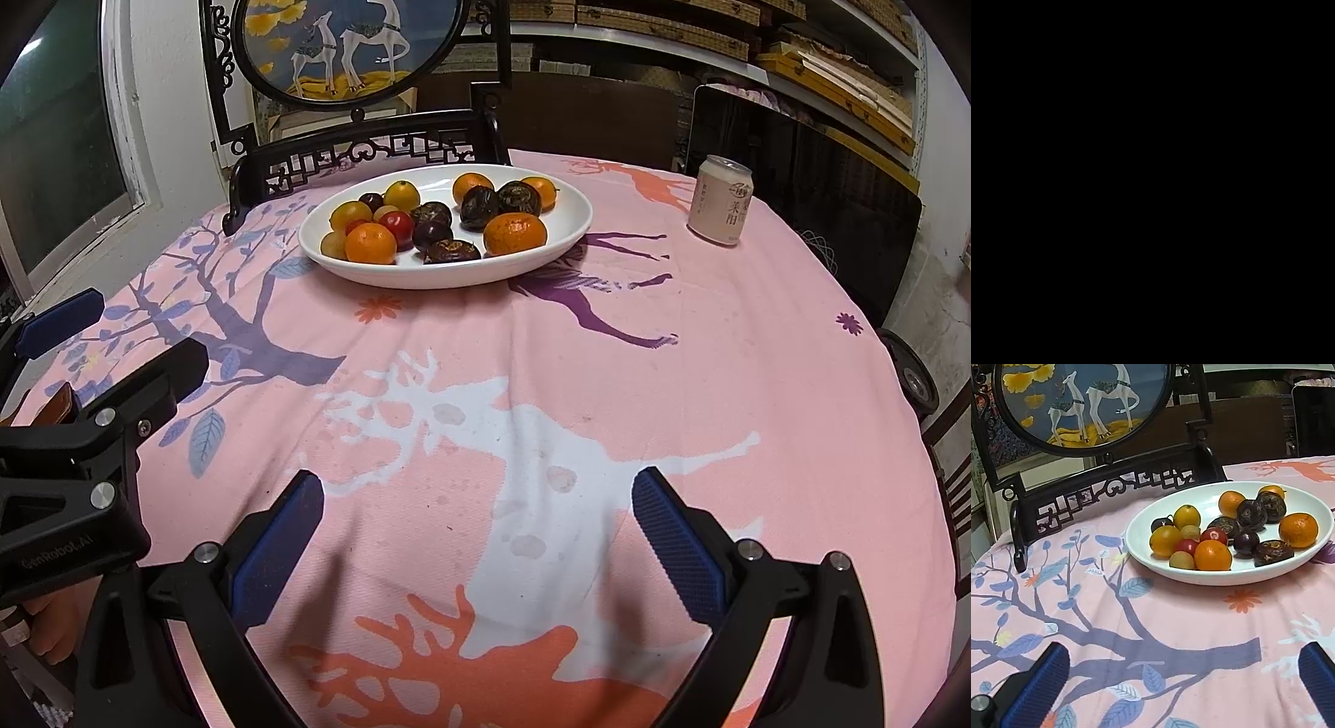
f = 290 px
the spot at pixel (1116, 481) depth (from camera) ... 49 cm
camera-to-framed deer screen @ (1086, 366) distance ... 39 cm
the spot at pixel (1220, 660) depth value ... 20 cm
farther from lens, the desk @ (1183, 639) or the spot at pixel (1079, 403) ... The spot at pixel (1079, 403)
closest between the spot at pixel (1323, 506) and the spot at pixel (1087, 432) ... The spot at pixel (1323, 506)
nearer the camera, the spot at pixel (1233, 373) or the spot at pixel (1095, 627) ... The spot at pixel (1095, 627)
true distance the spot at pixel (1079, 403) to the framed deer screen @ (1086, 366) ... 6 cm
